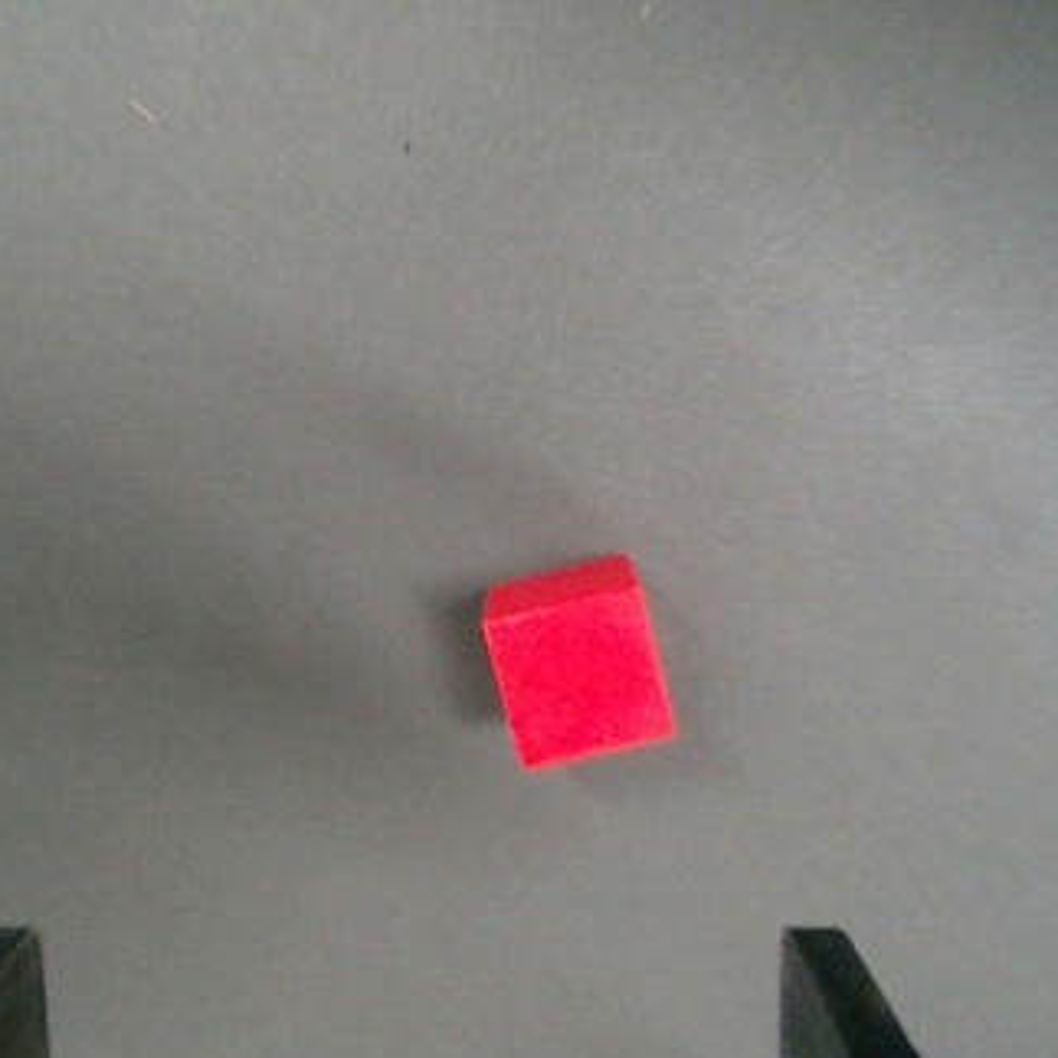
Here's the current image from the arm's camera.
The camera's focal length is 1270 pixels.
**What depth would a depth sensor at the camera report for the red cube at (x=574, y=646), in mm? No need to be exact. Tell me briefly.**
Approximately 278 millimeters.

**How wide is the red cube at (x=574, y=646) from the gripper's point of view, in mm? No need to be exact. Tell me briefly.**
35 millimeters, roughly.

